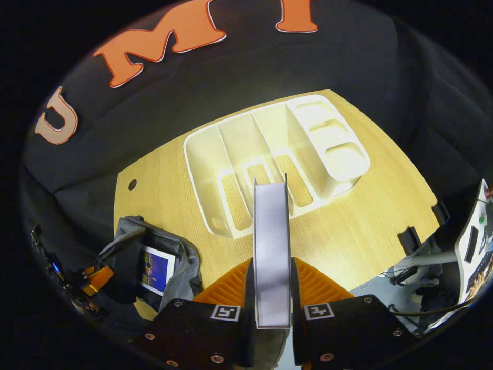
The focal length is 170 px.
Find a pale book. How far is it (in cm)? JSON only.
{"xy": [271, 247], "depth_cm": 14.3}
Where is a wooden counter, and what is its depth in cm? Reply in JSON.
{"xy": [350, 230], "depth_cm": 37.1}
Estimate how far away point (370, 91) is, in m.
0.600
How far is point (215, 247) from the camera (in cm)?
41.5
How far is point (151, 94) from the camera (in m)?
0.348
